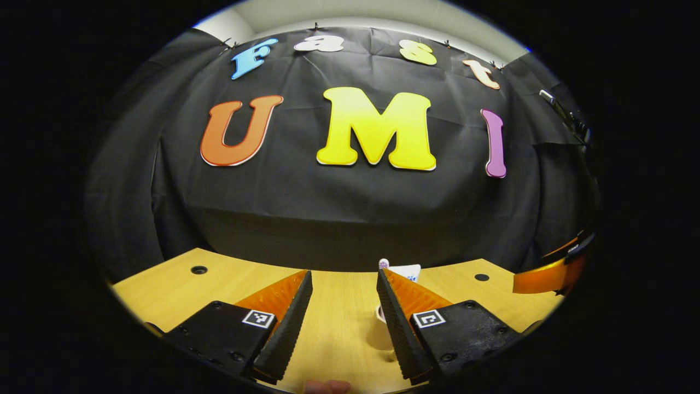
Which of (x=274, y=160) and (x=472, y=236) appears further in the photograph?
(x=472, y=236)

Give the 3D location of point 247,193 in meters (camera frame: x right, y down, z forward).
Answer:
(-0.296, -0.016, 0.439)

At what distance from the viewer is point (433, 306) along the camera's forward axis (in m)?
0.075

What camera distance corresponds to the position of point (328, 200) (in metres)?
0.468

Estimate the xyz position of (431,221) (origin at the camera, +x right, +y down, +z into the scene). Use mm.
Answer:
(251, 80, 490)

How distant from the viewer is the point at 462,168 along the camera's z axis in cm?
47.7

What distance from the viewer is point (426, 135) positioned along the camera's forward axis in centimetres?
46.6

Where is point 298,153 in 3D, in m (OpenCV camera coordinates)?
(-0.145, -0.146, 0.461)

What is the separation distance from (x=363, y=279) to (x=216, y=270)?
41.3 centimetres

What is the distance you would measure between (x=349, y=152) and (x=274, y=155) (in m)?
0.217

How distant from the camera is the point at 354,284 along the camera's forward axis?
400 millimetres

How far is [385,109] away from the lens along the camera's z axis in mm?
460

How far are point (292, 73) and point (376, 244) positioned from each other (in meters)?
0.748

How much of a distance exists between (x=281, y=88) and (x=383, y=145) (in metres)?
0.430

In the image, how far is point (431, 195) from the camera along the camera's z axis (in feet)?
1.580

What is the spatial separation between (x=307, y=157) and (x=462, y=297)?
59.5 centimetres

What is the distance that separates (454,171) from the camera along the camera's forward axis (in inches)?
18.82

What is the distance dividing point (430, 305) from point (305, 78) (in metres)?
0.707

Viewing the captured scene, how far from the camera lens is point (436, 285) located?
37.4 cm
